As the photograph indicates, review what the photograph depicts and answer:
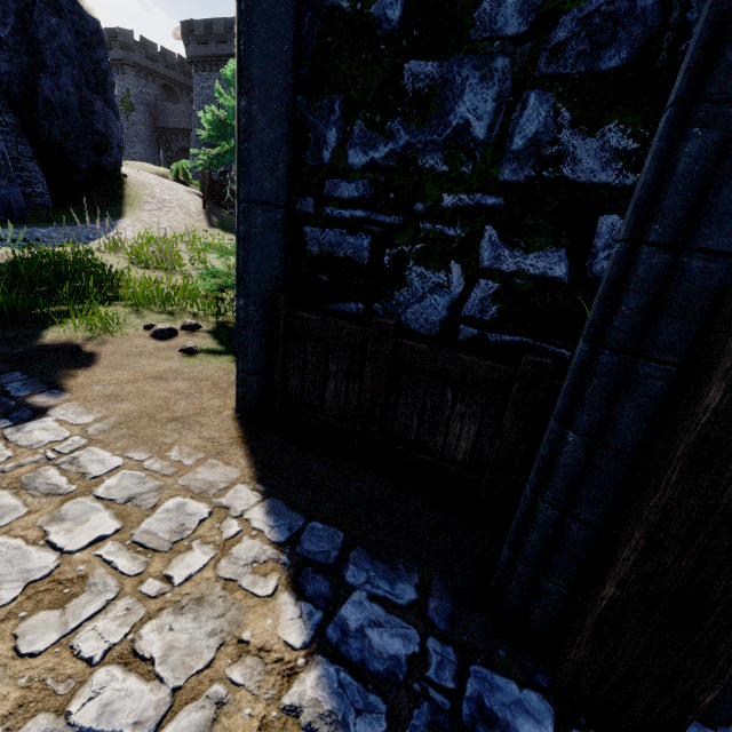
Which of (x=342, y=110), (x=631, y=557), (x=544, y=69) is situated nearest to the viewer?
(x=631, y=557)

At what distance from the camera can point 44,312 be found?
16.6 feet

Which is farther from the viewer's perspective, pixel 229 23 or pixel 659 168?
pixel 229 23

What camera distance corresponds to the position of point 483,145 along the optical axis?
6.89 ft

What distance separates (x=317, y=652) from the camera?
1.62m

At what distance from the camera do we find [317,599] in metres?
1.83

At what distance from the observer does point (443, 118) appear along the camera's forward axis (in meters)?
2.15

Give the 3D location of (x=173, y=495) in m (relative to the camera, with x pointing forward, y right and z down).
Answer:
(2.33, -1.23, 0.83)

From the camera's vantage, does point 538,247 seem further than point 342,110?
No

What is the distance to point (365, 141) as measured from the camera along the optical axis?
2.38 meters

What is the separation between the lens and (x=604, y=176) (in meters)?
1.90

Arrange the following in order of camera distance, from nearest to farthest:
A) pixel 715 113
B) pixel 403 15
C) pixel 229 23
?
pixel 715 113, pixel 403 15, pixel 229 23

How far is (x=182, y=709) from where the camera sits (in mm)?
1376

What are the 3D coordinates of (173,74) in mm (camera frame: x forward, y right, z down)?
(46406, -24436, -36907)

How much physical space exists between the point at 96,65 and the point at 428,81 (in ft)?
74.7

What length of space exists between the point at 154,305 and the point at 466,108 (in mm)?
5695

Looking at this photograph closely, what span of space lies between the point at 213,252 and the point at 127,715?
5375mm

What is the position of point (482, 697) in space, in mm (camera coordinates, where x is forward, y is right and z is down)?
(1543, 489, 1396)

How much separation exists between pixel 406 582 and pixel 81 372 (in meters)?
3.66

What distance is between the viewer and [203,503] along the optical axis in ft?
7.57

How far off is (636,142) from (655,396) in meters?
1.37

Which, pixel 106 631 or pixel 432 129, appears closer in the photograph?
pixel 106 631

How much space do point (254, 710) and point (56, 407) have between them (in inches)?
113
